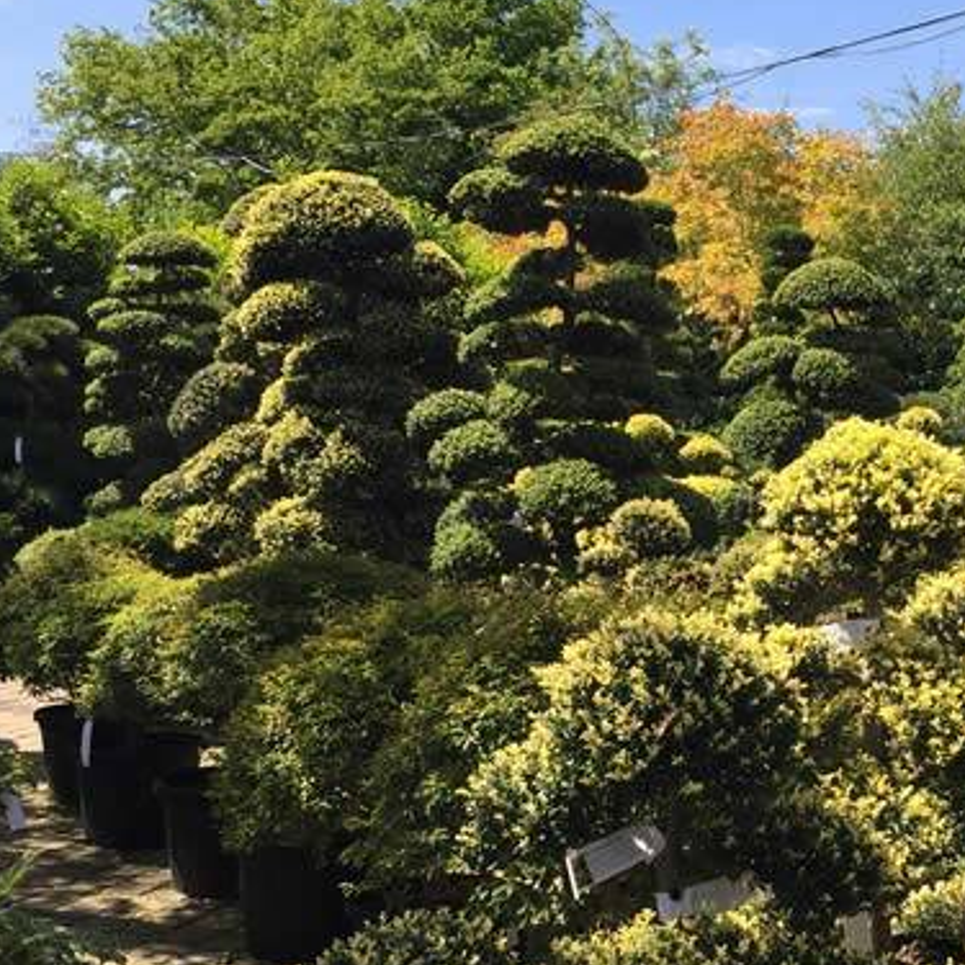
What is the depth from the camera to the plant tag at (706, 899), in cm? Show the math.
Edge pixels: (655, 910), (757, 887)
True size parallel to the image plane ≈ 22.3 cm
Size in pixels = sqrt((757 - 655)^2 + (910 - 887)^2) = 105 px
Focal length ≈ 1320 px
Depth = focal length * true size / size in pixels = 1320 * 22.3 / 105 = 280.3 cm
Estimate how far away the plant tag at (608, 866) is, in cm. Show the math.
Edge pixels: (566, 879), (665, 836)
True size parallel to the image plane ≈ 21.5 cm
Size in pixels = sqrt((665 - 566)^2 + (879 - 836)^2) = 108 px
Depth = focal length * true size / size in pixels = 1320 * 21.5 / 108 = 262.8 cm
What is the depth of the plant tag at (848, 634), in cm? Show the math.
Edge pixels: (819, 632), (879, 627)
True size parallel to the image plane ≈ 16.8 cm
Size in pixels = sqrt((879 - 819)^2 + (632 - 627)^2) = 60 px
Depth = focal length * true size / size in pixels = 1320 * 16.8 / 60 = 369.6 cm
